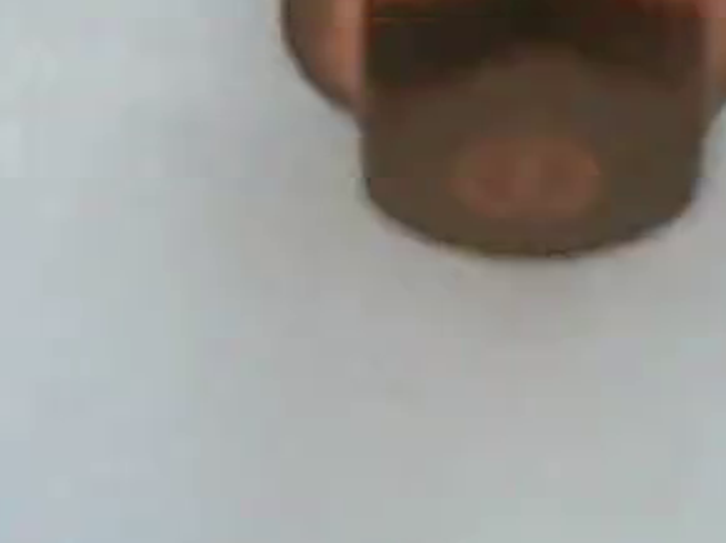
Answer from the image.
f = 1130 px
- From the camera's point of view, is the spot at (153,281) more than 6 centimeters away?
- yes
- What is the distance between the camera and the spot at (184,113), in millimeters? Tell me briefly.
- From the lens, the spot at (184,113) is about 123 millimeters away.
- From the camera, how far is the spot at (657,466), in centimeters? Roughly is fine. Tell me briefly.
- The distance between the lens and the spot at (657,466) is 15 centimeters.
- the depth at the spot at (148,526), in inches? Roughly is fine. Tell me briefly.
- The spot at (148,526) has a depth from the camera of 6 inches.
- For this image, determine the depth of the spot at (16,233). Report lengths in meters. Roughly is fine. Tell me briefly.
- The distance from the camera to the spot at (16,233) is 0.13 meters.
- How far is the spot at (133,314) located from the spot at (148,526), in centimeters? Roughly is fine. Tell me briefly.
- Going straight from the spot at (133,314) to the spot at (148,526) covers 3 centimeters.
